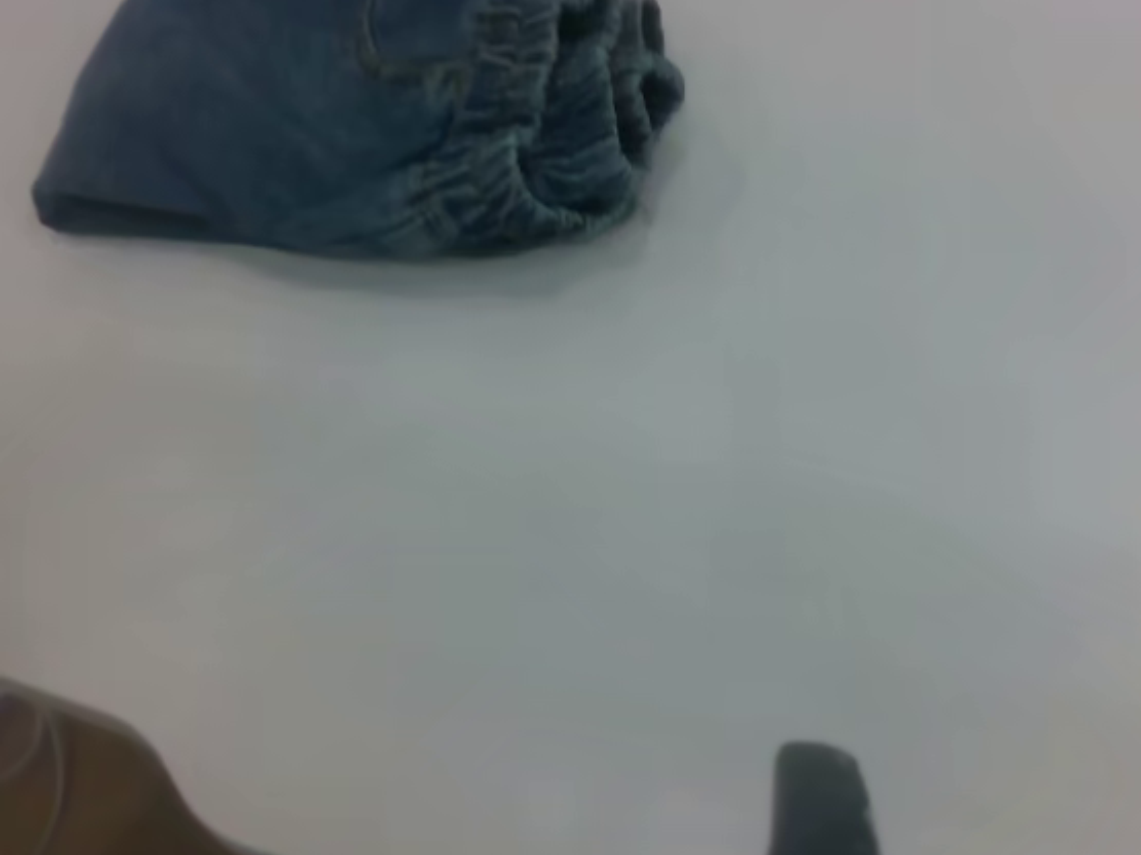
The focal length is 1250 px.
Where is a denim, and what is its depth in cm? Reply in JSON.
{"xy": [313, 122], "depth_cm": 52.9}
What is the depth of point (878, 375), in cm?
50.2
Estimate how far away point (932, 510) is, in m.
0.467
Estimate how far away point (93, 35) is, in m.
0.620
